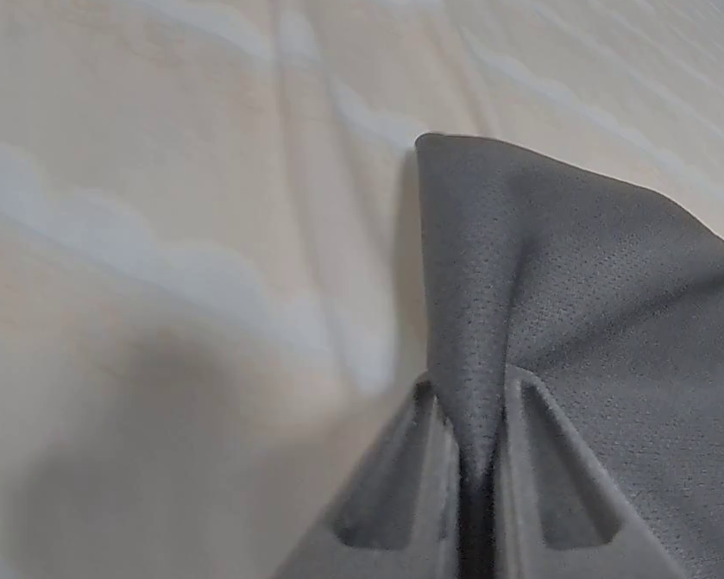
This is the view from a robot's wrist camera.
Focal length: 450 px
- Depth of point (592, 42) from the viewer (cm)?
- 22.3 cm.
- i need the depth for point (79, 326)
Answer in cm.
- 8.8 cm.
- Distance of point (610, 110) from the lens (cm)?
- 19.7 cm.
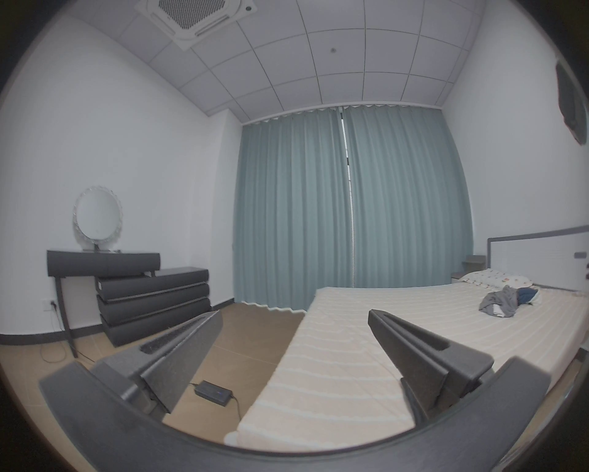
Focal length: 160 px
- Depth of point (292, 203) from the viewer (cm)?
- 203.0 cm.
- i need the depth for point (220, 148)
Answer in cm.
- 195.2 cm.
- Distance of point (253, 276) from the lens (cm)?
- 212.0 cm.
